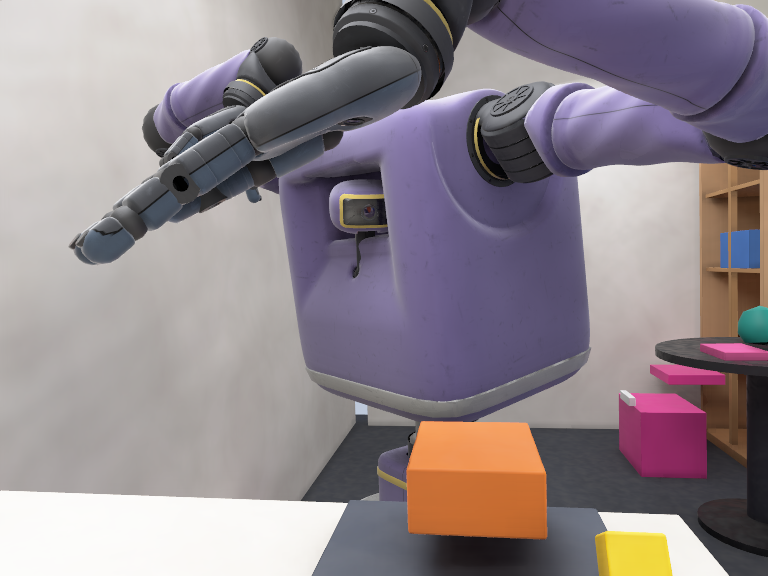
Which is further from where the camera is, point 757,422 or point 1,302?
point 757,422

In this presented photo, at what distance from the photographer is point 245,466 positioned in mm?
1836

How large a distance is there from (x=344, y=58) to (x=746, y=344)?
2380 mm

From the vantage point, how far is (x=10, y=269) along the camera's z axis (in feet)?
2.993

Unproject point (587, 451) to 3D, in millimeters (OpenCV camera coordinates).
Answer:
(1066, 856, 2927)

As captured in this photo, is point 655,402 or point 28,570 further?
point 655,402

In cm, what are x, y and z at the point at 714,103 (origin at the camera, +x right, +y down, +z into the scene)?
(21.5, -12.0, 36.4)

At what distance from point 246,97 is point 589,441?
115.27 inches

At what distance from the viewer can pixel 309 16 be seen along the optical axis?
2.726 meters

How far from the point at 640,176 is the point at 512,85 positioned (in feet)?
2.981

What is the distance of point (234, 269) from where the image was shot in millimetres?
1785

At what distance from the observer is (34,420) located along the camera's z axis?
95.5 centimetres

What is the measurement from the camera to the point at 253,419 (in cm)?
191.2

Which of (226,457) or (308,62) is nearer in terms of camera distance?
(226,457)

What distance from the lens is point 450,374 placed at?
72.2 centimetres

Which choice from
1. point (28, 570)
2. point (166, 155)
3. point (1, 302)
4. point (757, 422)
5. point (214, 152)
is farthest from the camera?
point (757, 422)

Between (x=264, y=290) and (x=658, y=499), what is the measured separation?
5.978ft

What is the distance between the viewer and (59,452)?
3.318ft

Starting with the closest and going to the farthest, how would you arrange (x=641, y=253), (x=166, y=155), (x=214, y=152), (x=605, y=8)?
1. (x=214, y=152)
2. (x=605, y=8)
3. (x=166, y=155)
4. (x=641, y=253)

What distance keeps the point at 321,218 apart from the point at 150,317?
0.608 metres

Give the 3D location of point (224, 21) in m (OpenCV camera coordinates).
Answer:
(-0.500, -0.836, 1.753)

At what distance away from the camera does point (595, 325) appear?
3.285 metres

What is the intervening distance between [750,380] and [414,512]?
7.004 ft
